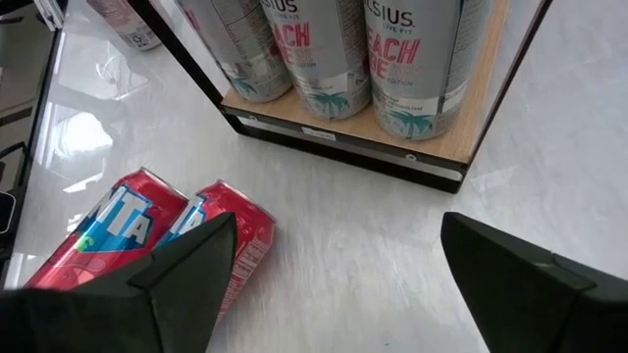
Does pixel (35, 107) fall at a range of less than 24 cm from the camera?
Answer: No
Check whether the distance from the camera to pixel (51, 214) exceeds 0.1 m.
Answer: Yes
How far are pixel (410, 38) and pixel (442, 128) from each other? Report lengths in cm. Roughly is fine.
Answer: 8 cm
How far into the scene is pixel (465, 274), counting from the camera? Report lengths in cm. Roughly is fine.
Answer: 9 cm
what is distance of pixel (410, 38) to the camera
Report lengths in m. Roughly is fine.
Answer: 0.14 m
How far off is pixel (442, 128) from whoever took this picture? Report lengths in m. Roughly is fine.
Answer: 0.20 m
